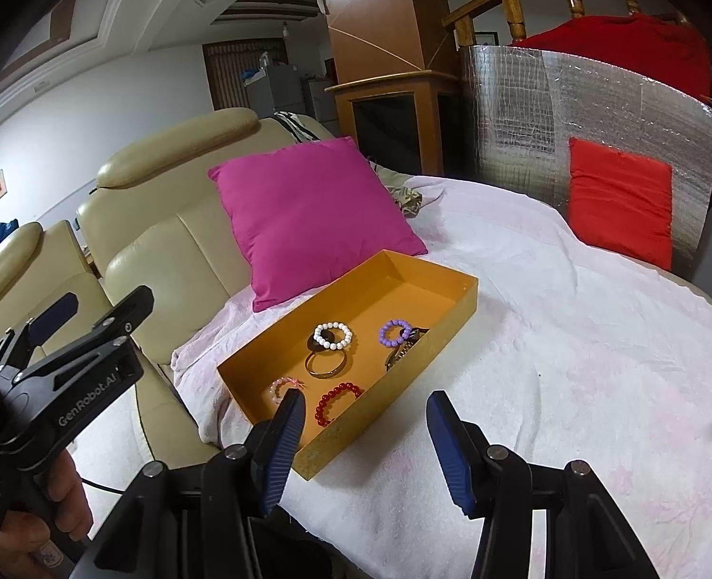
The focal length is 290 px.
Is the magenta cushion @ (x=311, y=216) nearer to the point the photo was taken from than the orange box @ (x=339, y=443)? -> no
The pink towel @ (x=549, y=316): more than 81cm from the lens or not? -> no
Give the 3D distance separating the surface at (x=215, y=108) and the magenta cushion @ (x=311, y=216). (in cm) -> 433.5cm
